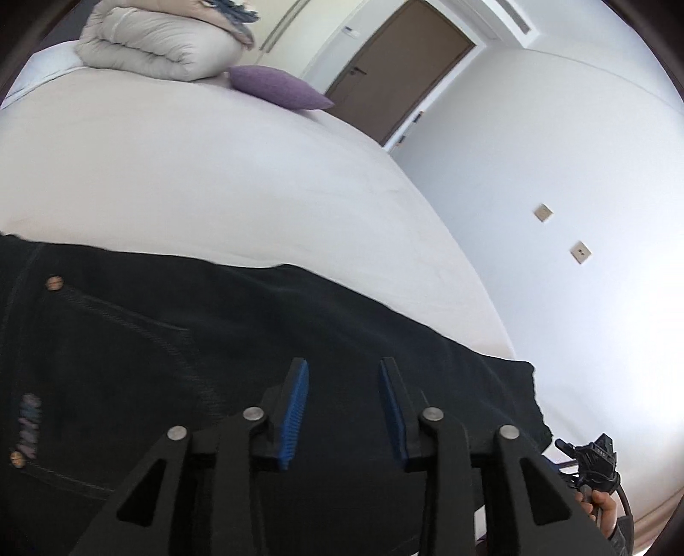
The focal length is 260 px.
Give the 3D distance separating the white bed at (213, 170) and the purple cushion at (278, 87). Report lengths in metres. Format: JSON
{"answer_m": 0.701}

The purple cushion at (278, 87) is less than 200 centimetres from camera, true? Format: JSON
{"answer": true}

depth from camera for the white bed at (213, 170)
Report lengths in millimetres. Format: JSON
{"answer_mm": 299}

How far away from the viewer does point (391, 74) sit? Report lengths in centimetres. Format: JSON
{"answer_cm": 225.1}

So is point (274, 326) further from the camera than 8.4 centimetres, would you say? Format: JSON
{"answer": true}

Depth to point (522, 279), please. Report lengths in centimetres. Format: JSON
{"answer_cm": 134.8}

